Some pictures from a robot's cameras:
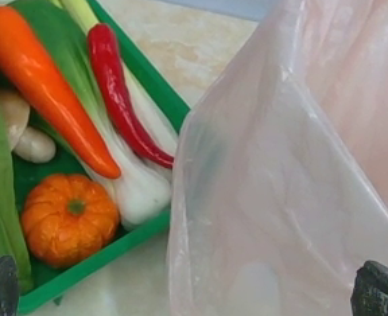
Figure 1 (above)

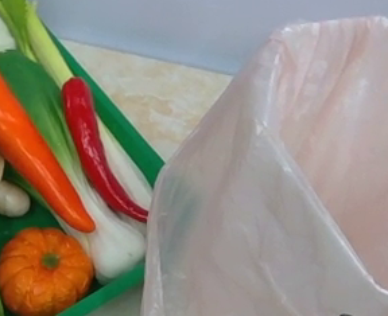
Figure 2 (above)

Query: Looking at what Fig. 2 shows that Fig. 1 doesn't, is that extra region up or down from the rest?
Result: up
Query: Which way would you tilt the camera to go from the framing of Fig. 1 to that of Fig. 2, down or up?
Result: up
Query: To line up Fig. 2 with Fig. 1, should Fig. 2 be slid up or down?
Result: up
